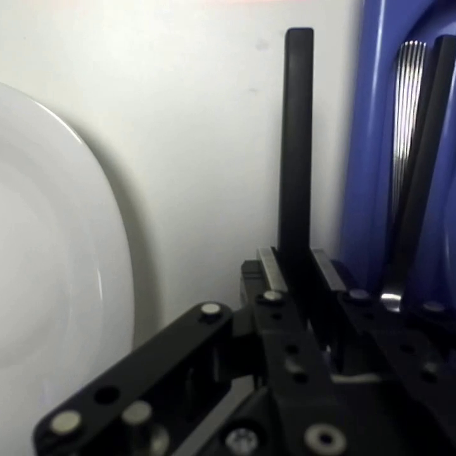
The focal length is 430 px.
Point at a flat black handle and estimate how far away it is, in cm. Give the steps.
Pixel: (297, 139)
Edge pixels: (293, 266), (300, 28)
Apparent size = sqrt((300 - 293)**2 + (266 - 28)**2) = 238 px
Real size ~ 9.0 cm
Depth = focal length * real size / apparent size = 430 * 9.0 / 238 = 16.3 cm
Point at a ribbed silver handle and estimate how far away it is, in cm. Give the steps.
Pixel: (404, 120)
Edge pixels: (391, 192), (414, 41)
Apparent size = sqrt((414 - 391)**2 + (192 - 41)**2) = 153 px
Real size ~ 7.3 cm
Depth = focal length * real size / apparent size = 430 * 7.3 / 153 = 20.5 cm
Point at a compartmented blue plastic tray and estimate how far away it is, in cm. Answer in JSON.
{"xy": [367, 146], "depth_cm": 18.4}
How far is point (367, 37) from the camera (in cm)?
17.7
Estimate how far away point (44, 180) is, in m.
0.21
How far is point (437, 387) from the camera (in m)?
0.08
